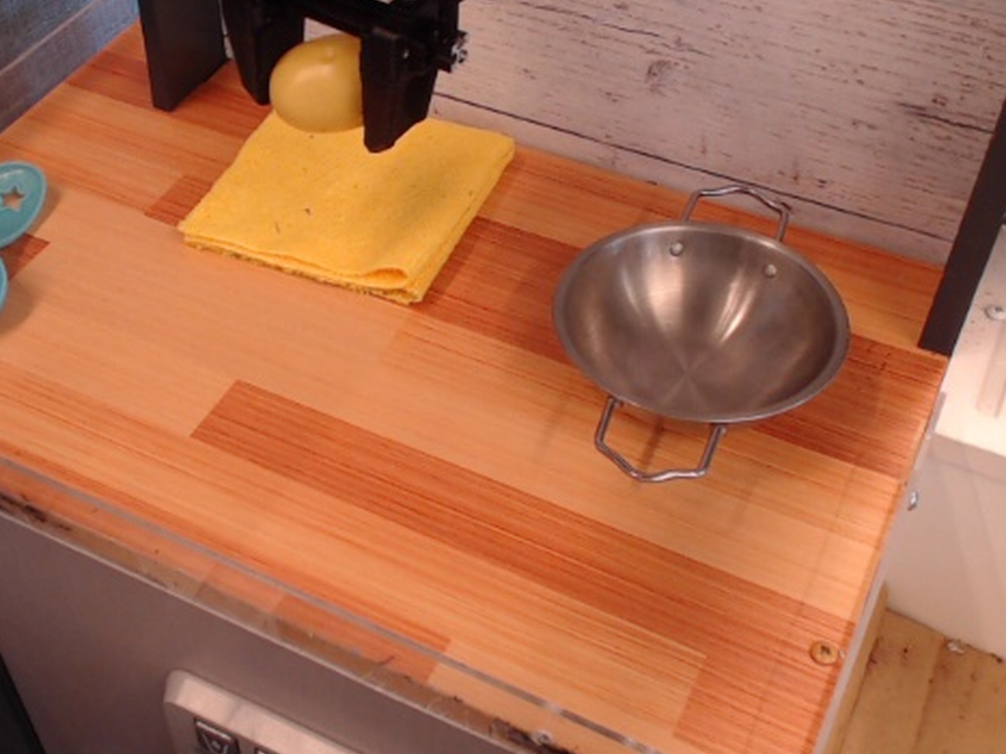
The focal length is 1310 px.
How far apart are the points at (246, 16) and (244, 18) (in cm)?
0.2
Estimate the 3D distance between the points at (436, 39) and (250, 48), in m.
0.074
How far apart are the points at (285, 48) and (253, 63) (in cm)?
1.6
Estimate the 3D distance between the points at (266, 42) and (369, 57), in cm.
5.3
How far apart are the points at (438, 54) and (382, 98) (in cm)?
2.5
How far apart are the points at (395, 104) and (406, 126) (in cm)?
2.7
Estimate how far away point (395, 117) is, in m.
0.433
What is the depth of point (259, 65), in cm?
45.8
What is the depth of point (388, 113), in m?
0.431
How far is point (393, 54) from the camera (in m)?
0.413
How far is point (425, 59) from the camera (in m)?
0.419
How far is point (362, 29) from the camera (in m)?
0.427
